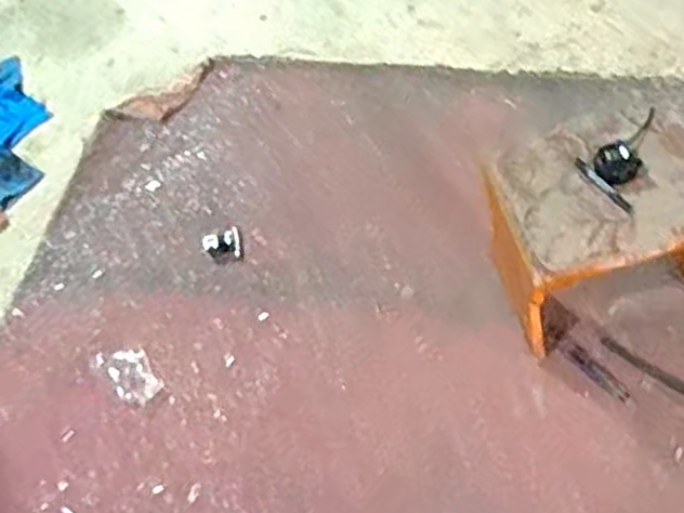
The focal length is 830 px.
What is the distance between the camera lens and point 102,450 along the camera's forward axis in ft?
5.722

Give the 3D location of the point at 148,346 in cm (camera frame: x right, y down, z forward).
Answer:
(-40.8, 19.7, 185.4)

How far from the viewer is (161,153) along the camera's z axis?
7.218ft

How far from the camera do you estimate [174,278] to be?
6.444ft

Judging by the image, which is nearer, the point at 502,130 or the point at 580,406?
the point at 580,406

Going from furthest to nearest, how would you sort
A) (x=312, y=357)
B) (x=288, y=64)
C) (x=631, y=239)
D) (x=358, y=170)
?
1. (x=288, y=64)
2. (x=358, y=170)
3. (x=312, y=357)
4. (x=631, y=239)

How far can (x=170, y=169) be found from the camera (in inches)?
84.26

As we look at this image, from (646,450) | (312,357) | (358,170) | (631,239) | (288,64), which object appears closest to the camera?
(631,239)

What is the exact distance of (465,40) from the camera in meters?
2.308

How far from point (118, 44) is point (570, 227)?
1575 mm

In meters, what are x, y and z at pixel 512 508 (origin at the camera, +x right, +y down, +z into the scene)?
(0.325, 0.476, 1.523)

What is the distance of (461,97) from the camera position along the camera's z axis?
202.2 centimetres

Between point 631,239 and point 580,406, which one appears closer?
point 631,239

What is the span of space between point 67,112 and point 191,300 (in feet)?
2.628

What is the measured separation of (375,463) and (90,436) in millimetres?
599

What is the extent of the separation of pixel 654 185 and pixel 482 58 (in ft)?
3.359

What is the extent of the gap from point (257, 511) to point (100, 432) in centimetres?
38.6

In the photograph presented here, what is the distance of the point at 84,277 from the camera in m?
2.020

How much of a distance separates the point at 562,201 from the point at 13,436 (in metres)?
1.212

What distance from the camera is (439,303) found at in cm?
177.0

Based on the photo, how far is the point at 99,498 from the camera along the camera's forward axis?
1.713 m

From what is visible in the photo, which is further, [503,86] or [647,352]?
[503,86]

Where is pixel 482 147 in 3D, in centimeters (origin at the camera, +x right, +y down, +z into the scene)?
(33.4, -25.5, 191.6)
